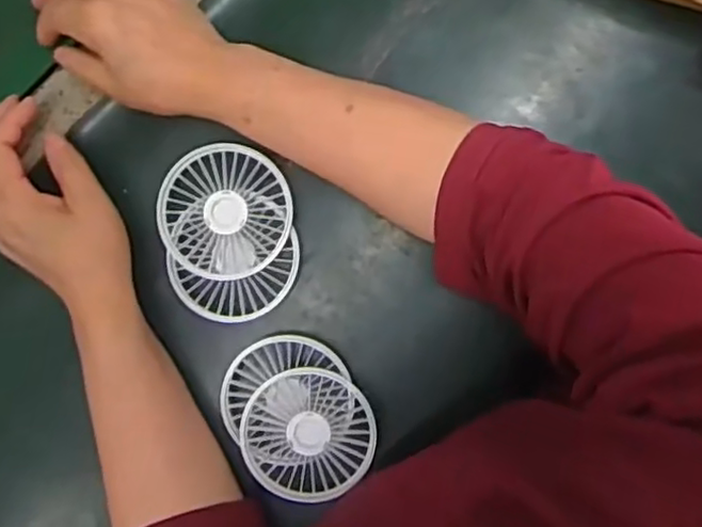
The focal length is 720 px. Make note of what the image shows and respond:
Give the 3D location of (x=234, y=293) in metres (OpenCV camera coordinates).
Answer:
(-0.079, 0.021, 0.488)

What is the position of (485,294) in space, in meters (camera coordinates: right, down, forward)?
(0.082, 0.019, 0.436)

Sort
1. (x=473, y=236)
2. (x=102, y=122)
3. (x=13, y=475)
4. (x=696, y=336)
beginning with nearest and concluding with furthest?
(x=696, y=336) → (x=473, y=236) → (x=102, y=122) → (x=13, y=475)

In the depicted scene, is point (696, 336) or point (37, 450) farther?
point (37, 450)

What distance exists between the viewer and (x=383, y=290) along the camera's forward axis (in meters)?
0.49

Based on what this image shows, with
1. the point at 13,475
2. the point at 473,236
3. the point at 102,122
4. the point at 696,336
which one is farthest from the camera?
the point at 13,475

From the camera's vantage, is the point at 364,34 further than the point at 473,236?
Yes

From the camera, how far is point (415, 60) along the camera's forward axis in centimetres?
48.6

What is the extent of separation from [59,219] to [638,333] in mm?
336

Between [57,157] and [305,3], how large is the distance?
19.0cm

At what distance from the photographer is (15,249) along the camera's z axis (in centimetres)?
44.3

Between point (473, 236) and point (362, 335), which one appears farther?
point (362, 335)

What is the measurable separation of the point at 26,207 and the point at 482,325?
0.980 feet

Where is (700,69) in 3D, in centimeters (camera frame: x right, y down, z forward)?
(22.7, -12.6, 46.8)

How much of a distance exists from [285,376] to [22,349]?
0.655 feet

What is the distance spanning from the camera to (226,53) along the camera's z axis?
0.45 meters

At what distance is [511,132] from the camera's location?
41.4cm

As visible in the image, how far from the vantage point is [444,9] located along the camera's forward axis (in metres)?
0.48

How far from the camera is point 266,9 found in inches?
18.57

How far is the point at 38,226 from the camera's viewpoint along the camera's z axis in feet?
1.43

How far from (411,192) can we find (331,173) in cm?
5.1

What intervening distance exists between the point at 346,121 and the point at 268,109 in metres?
0.05

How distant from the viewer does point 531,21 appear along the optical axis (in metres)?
0.48
